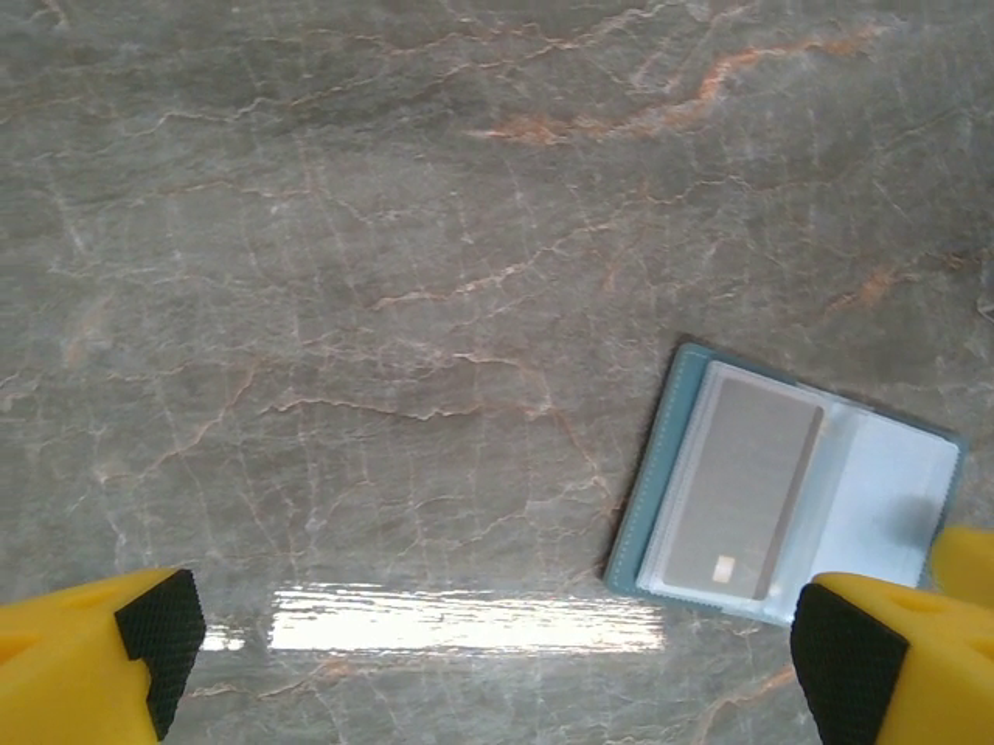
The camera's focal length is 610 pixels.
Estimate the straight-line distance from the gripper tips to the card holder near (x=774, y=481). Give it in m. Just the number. 0.196
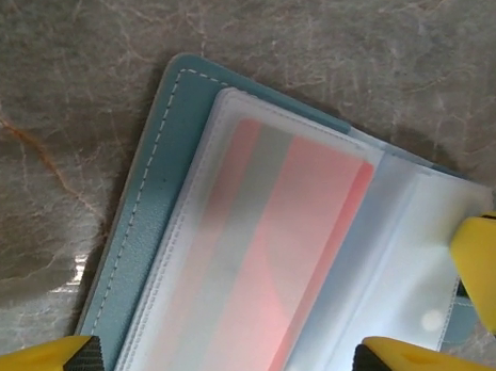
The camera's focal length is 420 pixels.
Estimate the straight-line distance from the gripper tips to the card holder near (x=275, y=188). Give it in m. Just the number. 0.045
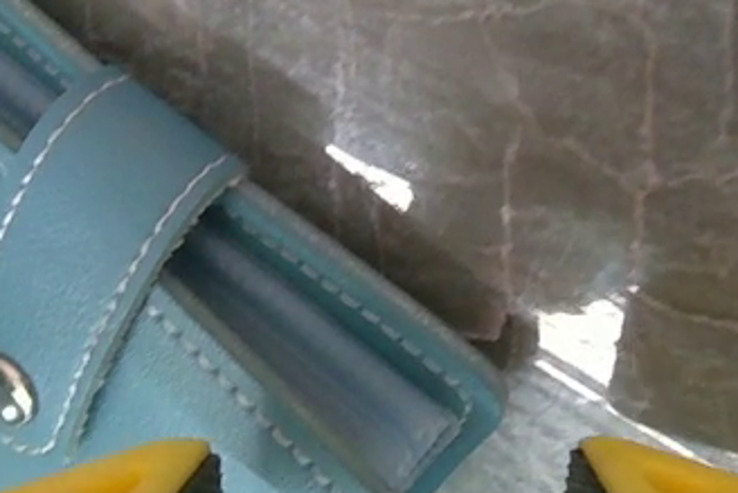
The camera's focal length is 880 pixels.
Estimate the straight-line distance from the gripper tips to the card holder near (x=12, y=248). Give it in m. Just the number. 0.050
